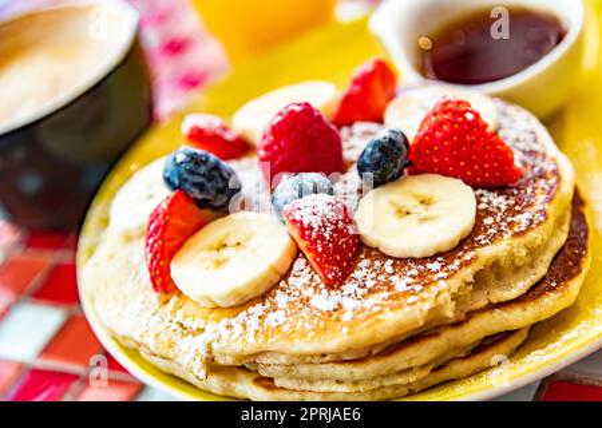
The Euclidean distance from the top pancake located at (372, 278) to the strawberry located at (462, 147) measures 41 mm.
distance from the stack of pancakes located at (373, 301) to the blueberry located at (201, 178) is roughly 58 mm
Going straight from the banana slice located at (233, 260) to the surface at (138, 203) covers 50 mm.
Measured from the camera, the stack of pancakes is 278 mm away.
The estimated depth of the top pancake located at (372, 278) from the camera is 285 mm.
As the crow flies, the surface at (507, 262) to the surface at (52, 229) is 170 mm.
